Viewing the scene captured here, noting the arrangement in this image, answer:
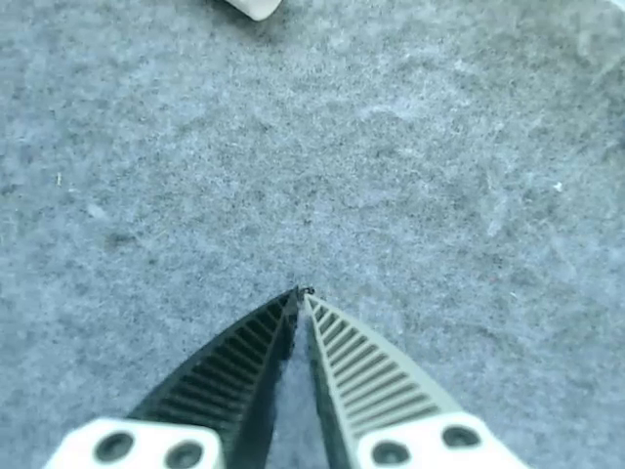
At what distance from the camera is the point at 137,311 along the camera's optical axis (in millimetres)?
143

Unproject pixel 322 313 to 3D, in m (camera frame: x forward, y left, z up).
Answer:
(0.122, -0.003, -0.022)

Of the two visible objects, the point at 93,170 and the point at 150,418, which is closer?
the point at 150,418

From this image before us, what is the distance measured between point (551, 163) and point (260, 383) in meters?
0.10

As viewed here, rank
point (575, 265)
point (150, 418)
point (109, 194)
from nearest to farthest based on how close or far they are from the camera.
1. point (150, 418)
2. point (575, 265)
3. point (109, 194)

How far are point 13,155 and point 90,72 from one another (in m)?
0.04

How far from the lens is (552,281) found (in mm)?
128

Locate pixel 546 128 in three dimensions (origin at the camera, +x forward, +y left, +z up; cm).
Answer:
(13.2, -7.0, 3.1)

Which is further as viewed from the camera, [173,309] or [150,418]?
[173,309]

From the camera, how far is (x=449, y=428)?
0.244 feet

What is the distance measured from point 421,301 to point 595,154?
0.218 ft

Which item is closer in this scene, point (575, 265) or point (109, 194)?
point (575, 265)

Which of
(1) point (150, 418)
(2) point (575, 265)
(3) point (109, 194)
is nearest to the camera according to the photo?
(1) point (150, 418)

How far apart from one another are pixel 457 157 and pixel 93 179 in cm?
11.9

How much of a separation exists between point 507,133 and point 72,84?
0.475 feet

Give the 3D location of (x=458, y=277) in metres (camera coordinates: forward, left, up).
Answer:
(0.132, -0.044, -0.013)

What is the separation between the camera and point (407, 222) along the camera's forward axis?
0.14 meters

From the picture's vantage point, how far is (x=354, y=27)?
0.14 meters

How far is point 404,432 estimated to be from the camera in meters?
0.07

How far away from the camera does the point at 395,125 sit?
13.8cm

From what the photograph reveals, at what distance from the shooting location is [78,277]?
14.7cm

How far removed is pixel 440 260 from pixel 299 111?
0.07m

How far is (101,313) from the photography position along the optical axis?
0.475ft
